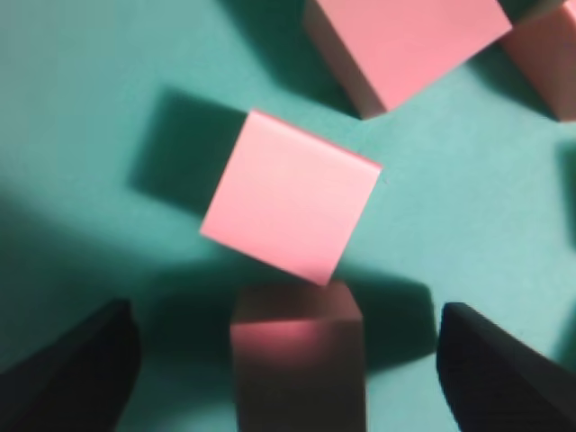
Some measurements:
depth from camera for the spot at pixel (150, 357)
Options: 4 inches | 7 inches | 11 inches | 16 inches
4 inches

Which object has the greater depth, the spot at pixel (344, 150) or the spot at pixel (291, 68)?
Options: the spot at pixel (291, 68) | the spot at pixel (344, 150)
the spot at pixel (291, 68)

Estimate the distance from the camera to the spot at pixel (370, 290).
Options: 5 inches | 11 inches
5 inches

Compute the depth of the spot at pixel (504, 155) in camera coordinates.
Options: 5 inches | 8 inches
5 inches

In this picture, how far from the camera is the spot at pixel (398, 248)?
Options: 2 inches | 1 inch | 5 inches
5 inches

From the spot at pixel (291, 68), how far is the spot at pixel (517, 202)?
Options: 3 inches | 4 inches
3 inches

